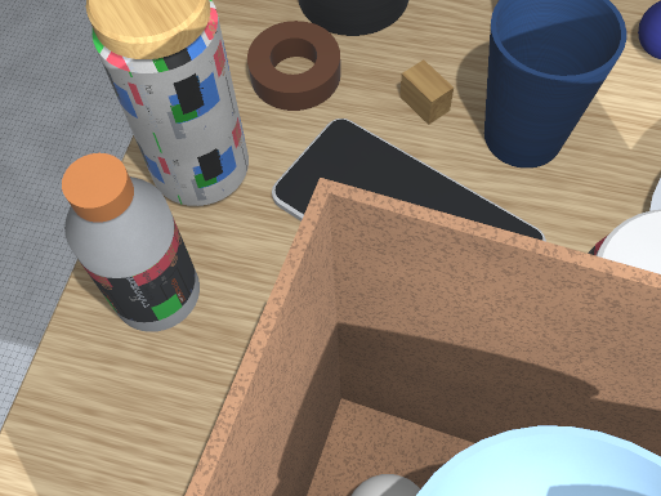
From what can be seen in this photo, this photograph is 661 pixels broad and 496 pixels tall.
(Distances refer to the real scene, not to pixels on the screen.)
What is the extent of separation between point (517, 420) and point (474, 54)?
28.4 cm

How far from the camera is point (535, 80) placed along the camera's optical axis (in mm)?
410

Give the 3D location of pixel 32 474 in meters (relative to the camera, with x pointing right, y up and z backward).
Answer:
(-0.160, -0.122, -0.417)

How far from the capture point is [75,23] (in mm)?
1470

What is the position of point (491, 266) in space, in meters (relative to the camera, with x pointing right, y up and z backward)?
(0.050, -0.006, -0.240)

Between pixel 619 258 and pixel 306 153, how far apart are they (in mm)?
229

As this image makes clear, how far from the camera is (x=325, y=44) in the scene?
52.6 cm

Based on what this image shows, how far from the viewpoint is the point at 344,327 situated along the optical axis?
1.087 feet

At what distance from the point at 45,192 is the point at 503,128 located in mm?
1012

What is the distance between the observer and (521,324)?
268mm

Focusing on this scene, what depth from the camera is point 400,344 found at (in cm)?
32.6

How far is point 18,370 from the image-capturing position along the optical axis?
1.15 meters

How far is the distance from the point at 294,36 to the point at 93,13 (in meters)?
0.19

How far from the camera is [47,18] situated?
4.849 ft
